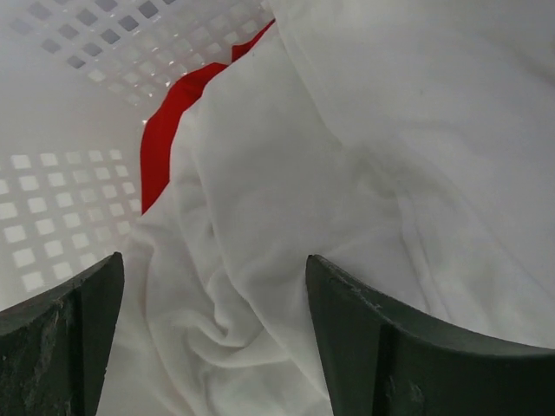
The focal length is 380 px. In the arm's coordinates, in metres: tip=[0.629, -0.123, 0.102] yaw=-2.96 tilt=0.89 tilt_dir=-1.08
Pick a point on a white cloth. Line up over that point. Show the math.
White cloth: at (383, 143)
Going straight down, the gripper lands at: (225, 257)
Error right in the picture ≈ 0.061 m
Error up in the picture ≈ 0.046 m
Picture right, in the arm's axes = (cos(yaw), sin(yaw)) = (cos(-2.96), sin(-2.96)) = (-0.984, -0.181)
Picture up, in the arm's axes = (-sin(yaw), cos(yaw)) = (0.181, -0.984)
Move = error right × picture right + error up × picture up = 0.061 × (-0.984, -0.181) + 0.046 × (0.181, -0.984) = (-0.052, -0.056) m
Target = tip + move = (0.629, -0.123) + (-0.052, -0.056) = (0.577, -0.179) m
Distance to move = √((-0.052)² + (-0.056)²) = 0.076 m
Lined up before the move (within 0.02 m)? 0.076 ≥ 0.02, so no
